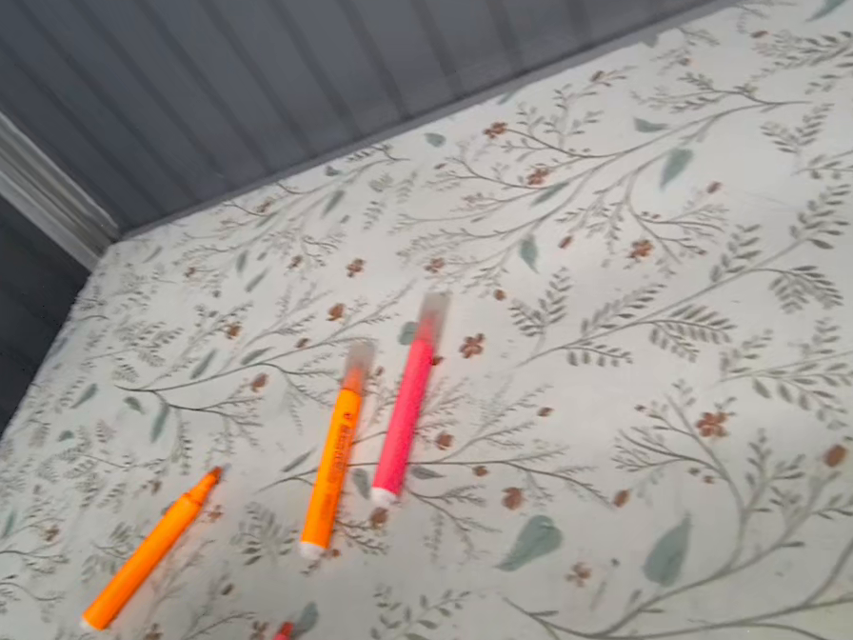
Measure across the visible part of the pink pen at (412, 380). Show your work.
True size ≈ 13.5 cm
Edge pixels: (382, 505), (434, 294)
Size in the image = √((434 − 382)² + (505 − 294)²) = 217 px
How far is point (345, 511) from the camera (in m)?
0.364
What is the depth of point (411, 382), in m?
0.376
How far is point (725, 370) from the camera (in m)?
0.297
